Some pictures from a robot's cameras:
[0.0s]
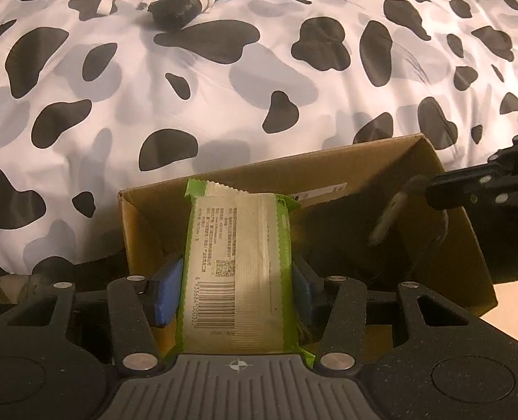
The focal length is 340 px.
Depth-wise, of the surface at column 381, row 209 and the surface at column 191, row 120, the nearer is the surface at column 191, row 120.
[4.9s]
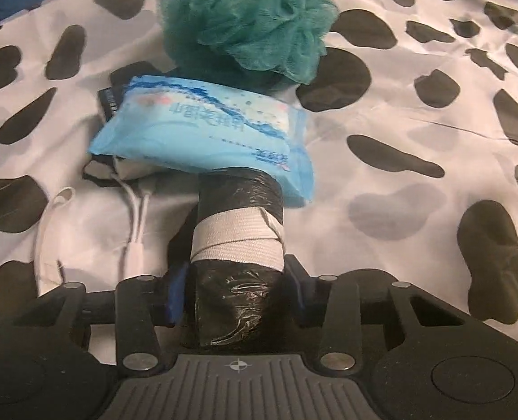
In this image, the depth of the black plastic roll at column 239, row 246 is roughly 13.3 cm.
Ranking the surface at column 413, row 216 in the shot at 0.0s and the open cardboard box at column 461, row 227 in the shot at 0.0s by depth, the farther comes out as the surface at column 413, row 216 in the shot at 0.0s.
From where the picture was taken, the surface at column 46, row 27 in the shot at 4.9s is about 27.3 cm away.
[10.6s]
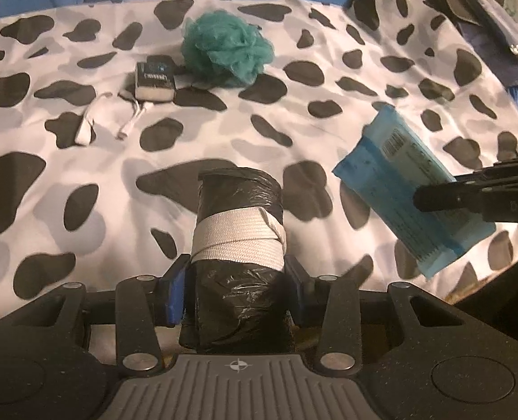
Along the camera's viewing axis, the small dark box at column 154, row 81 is 38.5 cm out.
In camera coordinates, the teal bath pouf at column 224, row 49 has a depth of 39.6 cm.
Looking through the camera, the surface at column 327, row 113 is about 43.7 cm away.
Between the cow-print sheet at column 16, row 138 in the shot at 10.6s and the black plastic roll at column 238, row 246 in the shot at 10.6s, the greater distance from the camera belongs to the cow-print sheet.
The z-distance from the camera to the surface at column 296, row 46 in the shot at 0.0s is 31.1 cm.
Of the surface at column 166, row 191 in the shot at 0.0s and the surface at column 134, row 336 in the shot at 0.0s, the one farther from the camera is the surface at column 166, row 191 in the shot at 0.0s.
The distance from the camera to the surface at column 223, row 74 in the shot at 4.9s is 21.4 cm.
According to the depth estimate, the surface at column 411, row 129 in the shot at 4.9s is 22.2 cm from the camera.
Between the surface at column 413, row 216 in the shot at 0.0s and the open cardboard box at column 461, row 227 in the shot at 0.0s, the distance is 6.0 cm.
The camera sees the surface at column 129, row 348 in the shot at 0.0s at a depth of 6.5 cm.
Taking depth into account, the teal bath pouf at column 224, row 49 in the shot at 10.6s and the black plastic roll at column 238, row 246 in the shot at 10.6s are 34.7 cm apart.
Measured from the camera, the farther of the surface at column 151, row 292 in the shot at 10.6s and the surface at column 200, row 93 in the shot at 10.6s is the surface at column 200, row 93 in the shot at 10.6s.
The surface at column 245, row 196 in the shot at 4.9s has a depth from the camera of 14.8 cm.
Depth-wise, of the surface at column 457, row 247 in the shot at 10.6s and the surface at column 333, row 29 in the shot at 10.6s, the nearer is the surface at column 457, row 247 in the shot at 10.6s.
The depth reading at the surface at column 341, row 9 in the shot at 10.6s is 66.1 cm.
